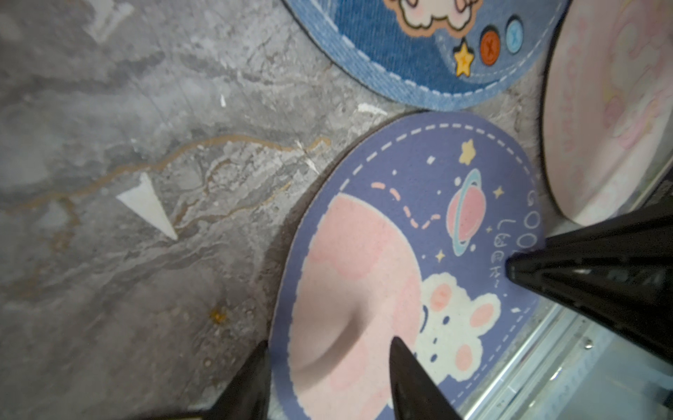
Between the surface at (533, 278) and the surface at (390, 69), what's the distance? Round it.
~5 in

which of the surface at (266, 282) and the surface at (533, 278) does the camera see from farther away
the surface at (533, 278)

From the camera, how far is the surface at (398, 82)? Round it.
~4 in

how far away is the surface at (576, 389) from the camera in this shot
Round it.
~10 in

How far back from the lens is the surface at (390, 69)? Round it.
~3 in

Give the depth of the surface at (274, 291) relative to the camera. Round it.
~4 in

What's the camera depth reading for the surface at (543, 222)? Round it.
~6 in

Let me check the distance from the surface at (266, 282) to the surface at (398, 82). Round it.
~3 in

